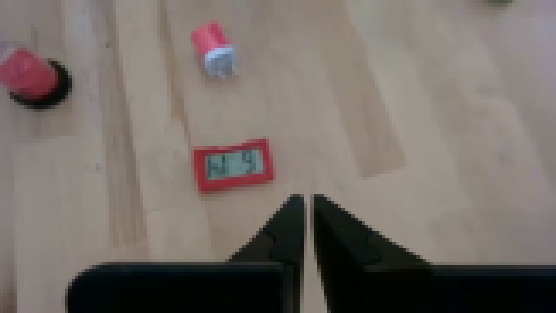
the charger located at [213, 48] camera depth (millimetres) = 241
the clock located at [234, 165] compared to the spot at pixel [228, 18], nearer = clock located at [234, 165]
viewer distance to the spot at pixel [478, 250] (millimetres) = 248
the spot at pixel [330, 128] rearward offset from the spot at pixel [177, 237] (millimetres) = 41
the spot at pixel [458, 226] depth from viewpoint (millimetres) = 252
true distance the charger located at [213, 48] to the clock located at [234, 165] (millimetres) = 102
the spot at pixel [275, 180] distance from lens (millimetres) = 245
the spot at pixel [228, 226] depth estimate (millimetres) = 230
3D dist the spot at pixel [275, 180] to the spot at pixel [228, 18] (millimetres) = 172
